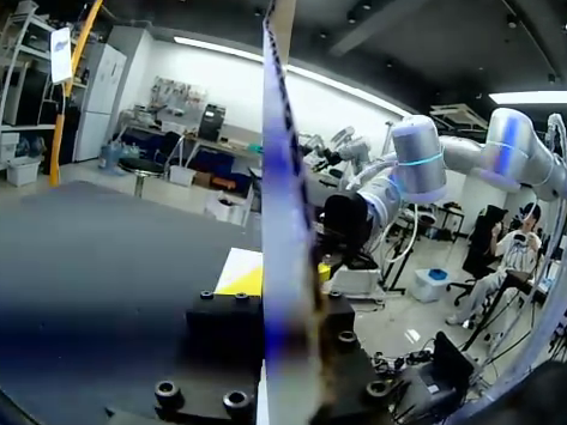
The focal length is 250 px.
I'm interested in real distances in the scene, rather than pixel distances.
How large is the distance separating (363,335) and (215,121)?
3.95 meters

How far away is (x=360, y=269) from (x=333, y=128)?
3.88 meters

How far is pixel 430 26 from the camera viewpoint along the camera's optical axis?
2.37 metres

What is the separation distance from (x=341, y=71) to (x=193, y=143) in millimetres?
3164

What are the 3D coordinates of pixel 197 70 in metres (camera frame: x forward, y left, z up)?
(4.204, 1.701, 2.774)

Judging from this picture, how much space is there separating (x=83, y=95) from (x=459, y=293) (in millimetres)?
5842

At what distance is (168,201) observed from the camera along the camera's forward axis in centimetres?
297.8

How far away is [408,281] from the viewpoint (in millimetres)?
2558

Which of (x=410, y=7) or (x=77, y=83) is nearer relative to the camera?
(x=410, y=7)

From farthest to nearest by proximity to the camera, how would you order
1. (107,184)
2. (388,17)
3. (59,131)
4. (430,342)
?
(107,184) → (388,17) → (430,342) → (59,131)

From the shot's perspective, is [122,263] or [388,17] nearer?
[122,263]

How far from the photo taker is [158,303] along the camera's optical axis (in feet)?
1.00

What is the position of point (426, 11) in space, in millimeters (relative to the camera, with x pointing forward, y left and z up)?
(2077, -1907, 2471)

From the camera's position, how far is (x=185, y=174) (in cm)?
386.7

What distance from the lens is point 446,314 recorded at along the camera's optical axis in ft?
6.43

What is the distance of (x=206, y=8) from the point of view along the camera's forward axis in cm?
340.1

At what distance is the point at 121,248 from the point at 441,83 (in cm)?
572.6

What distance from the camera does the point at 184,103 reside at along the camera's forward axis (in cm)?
431.4

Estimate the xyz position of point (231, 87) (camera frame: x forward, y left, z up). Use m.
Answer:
(4.427, 0.999, 2.409)

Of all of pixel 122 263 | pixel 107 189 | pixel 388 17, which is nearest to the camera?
pixel 122 263

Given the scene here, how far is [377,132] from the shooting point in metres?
5.19

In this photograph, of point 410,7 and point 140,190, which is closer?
point 140,190

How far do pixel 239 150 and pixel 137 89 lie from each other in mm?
2534
